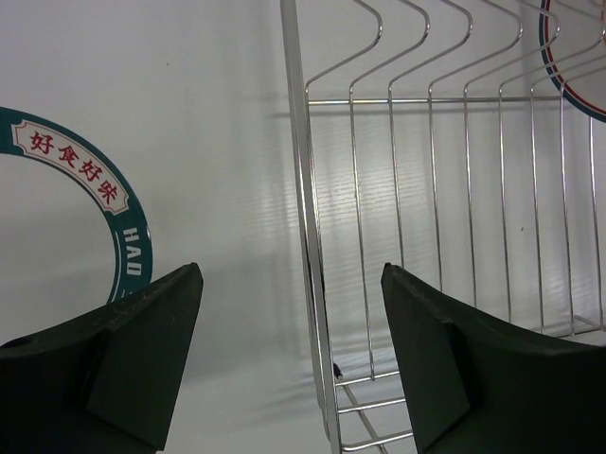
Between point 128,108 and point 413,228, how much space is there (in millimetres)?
219

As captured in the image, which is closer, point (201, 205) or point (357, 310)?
point (201, 205)

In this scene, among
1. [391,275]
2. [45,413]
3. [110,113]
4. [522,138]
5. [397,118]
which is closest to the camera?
[45,413]

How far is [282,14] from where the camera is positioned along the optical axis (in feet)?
0.853

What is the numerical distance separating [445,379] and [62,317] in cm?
23.6

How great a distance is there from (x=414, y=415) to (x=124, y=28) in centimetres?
26.9

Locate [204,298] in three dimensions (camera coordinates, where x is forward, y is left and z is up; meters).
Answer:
(0.252, 0.069, -0.048)

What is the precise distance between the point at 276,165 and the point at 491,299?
209 millimetres

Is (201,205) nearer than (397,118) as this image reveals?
Yes

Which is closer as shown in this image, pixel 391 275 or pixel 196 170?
pixel 391 275

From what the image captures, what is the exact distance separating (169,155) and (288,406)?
0.639 feet

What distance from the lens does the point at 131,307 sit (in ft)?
0.318

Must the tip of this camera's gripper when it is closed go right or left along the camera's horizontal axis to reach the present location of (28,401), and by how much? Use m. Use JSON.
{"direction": "left", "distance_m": 0.036}

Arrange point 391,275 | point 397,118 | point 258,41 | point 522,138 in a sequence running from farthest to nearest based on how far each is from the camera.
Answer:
point 522,138 → point 397,118 → point 258,41 → point 391,275

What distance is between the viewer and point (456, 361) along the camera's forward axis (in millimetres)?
78

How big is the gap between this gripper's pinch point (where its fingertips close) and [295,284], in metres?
0.120

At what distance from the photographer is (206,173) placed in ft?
0.822

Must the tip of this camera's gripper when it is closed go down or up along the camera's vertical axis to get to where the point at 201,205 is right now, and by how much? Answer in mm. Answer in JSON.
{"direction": "up", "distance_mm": 33}

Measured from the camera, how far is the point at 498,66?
0.305 m

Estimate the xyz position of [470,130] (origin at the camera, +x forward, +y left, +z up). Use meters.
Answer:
(0.300, -0.133, 0.079)

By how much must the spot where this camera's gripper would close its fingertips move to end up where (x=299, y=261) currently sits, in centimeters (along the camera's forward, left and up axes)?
(11.8, -0.2, -0.6)

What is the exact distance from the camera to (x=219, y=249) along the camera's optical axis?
254mm

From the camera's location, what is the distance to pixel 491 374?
0.064 m

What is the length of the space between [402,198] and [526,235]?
0.399ft

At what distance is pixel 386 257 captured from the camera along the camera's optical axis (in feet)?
0.932

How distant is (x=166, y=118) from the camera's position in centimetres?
24.3

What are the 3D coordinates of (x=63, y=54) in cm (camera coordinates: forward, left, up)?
(22.8, 15.1, 10.8)
